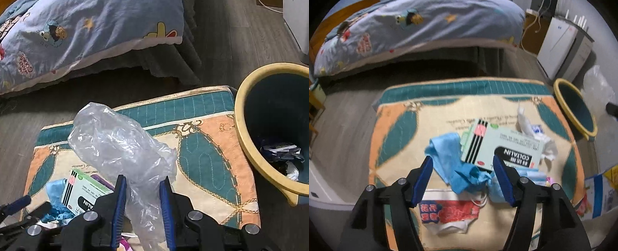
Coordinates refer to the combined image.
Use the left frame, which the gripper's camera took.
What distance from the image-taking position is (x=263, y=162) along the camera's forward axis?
0.217 m

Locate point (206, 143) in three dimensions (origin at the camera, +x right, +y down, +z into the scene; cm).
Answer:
(8.6, 2.9, 29.4)

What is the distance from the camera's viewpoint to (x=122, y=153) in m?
0.115

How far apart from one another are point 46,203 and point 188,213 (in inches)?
9.60

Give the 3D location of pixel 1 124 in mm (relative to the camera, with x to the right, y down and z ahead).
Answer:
(-1305, -34, 1180)

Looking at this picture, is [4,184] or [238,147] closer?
[238,147]

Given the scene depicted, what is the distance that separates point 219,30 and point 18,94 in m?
1.392

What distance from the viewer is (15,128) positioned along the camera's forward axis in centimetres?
101.6

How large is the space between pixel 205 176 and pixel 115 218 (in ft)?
0.713

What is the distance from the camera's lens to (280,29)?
2.405 ft

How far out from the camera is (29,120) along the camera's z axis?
0.985 metres

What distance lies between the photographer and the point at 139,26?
0.392m

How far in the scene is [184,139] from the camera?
1.025 feet

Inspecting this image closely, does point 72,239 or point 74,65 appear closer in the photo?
point 72,239

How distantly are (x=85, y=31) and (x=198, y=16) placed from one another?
2.651 ft

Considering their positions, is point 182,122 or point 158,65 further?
point 158,65

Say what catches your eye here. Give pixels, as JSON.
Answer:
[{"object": "clear crinkled plastic bag", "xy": [121, 145]}]

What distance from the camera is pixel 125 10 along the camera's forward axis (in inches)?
14.93
